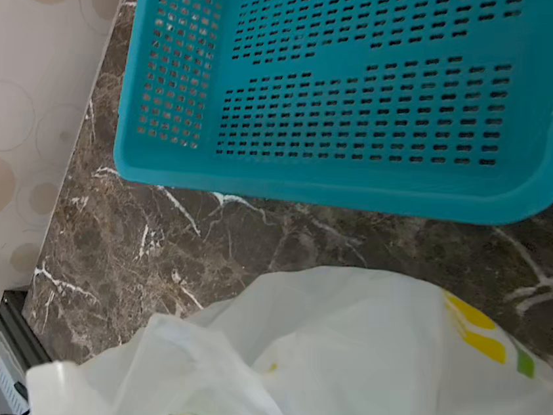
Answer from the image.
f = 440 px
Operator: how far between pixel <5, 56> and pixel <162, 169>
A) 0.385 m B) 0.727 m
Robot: A
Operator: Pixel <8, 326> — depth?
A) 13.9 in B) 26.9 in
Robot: B
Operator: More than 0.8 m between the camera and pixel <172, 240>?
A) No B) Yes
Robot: A
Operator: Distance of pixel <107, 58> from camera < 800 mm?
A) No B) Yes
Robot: B
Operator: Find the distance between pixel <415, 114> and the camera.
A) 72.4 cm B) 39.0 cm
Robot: B
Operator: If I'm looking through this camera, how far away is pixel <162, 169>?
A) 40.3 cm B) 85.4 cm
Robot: A
